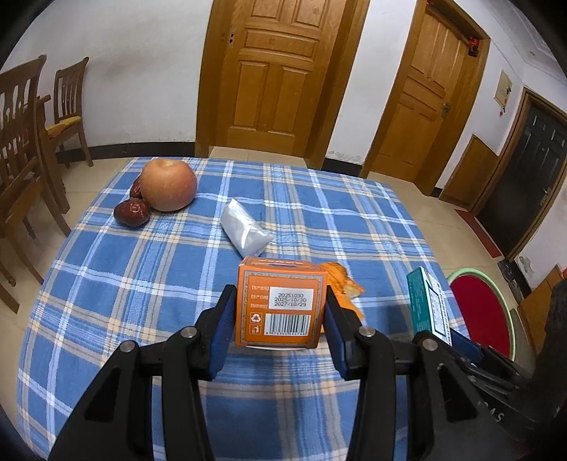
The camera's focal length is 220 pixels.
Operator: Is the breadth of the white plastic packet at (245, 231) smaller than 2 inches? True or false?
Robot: True.
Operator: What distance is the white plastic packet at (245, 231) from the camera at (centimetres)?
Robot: Maybe 21.7 centimetres.
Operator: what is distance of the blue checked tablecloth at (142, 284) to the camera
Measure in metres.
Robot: Around 0.177 metres.
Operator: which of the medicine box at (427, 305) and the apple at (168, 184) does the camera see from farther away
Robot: The apple is the farther one.
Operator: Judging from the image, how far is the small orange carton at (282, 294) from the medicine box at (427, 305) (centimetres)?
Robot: Around 13.2 centimetres, point to point.
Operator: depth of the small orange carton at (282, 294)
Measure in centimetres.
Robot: The small orange carton at (282, 294) sits about 9.9 centimetres away.
